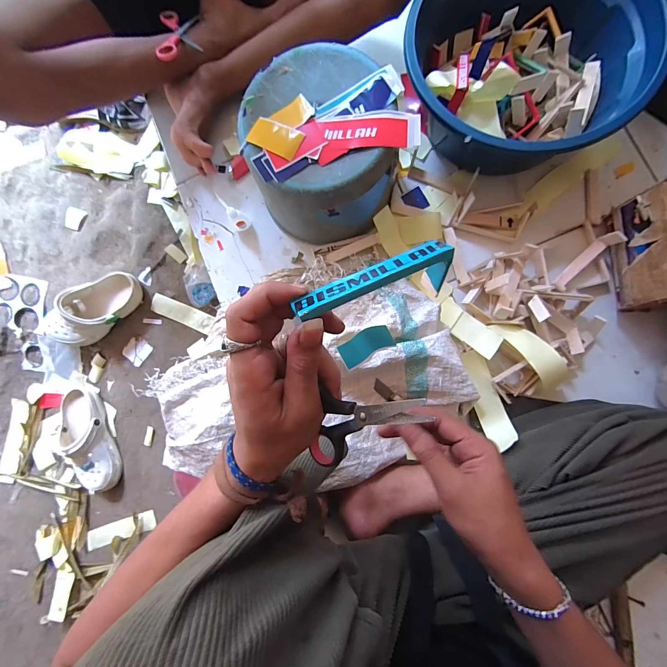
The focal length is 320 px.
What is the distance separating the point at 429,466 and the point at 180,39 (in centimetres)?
75.0

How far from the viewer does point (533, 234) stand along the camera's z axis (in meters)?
0.548

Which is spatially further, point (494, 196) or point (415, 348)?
point (494, 196)

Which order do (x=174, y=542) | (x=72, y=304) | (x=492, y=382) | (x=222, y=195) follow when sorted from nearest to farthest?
(x=174, y=542) < (x=492, y=382) < (x=222, y=195) < (x=72, y=304)

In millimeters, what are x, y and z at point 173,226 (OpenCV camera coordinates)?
(-372, -249, 743)

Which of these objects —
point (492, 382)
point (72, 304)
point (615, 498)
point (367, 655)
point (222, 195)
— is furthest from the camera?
point (72, 304)

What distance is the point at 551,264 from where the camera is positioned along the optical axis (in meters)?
0.552

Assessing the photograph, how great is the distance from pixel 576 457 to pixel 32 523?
112.8cm

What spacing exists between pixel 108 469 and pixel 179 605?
2.438 feet

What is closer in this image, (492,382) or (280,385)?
(280,385)

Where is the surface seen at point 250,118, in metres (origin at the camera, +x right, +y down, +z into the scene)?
(-0.119, -0.309, 0.458)

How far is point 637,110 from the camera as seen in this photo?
0.424 metres

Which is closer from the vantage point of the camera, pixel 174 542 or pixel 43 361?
pixel 174 542

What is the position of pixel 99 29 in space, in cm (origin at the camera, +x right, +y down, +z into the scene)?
(-38.3, -49.7, 52.1)

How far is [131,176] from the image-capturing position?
758mm

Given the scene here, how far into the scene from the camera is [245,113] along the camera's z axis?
46.0cm

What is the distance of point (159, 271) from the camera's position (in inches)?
29.08

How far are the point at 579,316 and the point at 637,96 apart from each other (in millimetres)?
311

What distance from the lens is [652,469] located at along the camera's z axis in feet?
1.295

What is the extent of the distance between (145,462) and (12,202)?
0.707 metres

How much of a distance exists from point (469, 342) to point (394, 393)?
0.496 ft

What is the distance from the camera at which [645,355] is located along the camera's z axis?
0.536 metres

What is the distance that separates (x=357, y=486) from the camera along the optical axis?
492 mm
